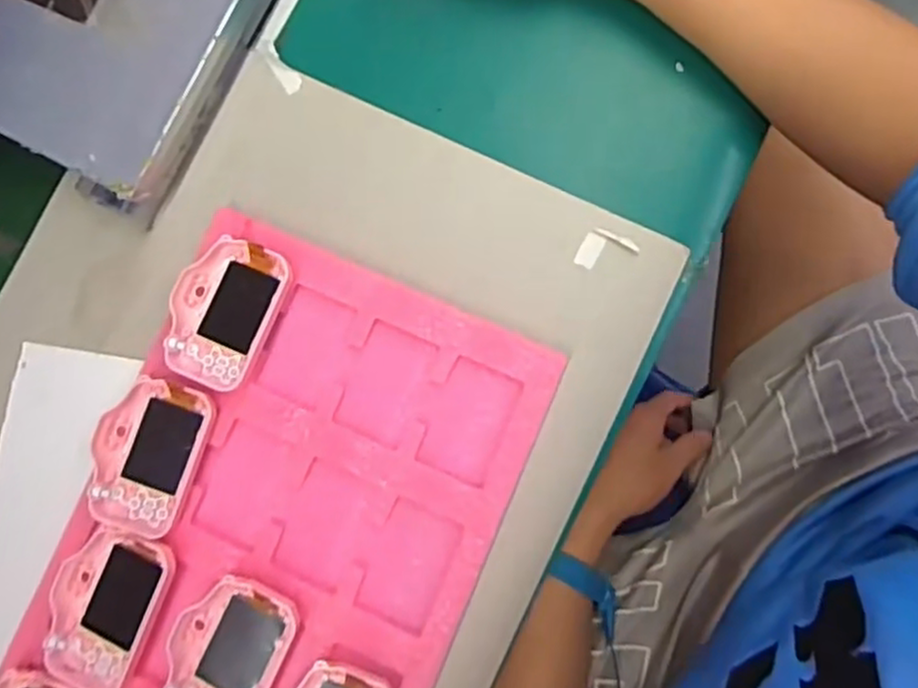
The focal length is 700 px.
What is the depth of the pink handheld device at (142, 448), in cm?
41.0
